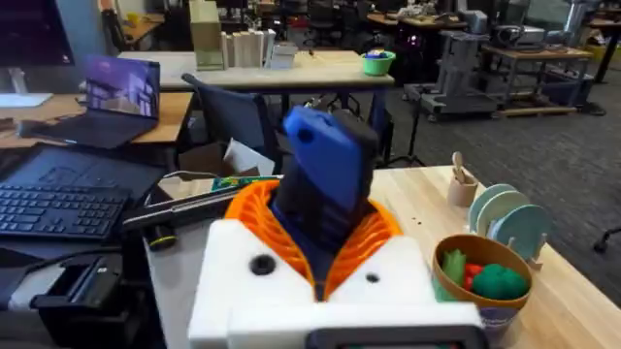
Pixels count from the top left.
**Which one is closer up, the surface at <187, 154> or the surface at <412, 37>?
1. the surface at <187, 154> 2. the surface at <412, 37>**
1.

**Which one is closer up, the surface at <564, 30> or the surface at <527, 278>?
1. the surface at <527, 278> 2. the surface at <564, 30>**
1.

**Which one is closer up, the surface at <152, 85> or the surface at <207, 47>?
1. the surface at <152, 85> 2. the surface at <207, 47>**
1.

